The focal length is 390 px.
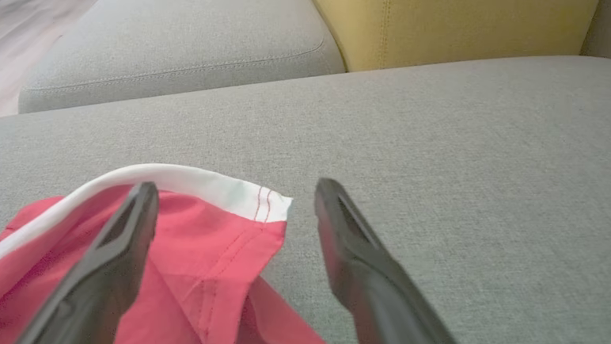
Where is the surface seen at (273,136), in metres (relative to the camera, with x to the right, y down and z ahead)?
(-0.028, -0.030, 0.334)

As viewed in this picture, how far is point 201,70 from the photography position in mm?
584

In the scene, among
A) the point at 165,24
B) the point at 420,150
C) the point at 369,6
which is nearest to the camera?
the point at 420,150

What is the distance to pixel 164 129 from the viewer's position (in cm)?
35.3

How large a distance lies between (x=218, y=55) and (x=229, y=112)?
10.16 inches

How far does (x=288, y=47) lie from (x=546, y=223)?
1.496 ft

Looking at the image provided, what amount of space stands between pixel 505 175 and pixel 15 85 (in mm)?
1738

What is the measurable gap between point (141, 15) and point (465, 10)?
1.812 ft

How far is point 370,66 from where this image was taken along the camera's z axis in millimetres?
608

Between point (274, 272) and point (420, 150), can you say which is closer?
point (274, 272)

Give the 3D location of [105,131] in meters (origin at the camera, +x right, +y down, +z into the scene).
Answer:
(-0.198, -0.041, 0.359)

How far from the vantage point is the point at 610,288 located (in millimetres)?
227

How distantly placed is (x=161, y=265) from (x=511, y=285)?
0.599 ft

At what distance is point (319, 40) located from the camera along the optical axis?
0.648 m

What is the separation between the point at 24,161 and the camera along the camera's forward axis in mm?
320

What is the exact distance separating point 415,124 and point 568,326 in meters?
0.180

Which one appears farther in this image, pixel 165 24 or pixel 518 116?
pixel 165 24

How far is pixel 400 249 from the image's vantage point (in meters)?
0.241

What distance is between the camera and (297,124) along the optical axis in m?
0.349

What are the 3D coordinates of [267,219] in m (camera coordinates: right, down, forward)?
(-0.017, 0.021, 0.177)

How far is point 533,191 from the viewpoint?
11.06 inches

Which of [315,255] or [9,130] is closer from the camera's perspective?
[315,255]

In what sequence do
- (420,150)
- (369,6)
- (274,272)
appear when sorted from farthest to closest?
(369,6) → (420,150) → (274,272)
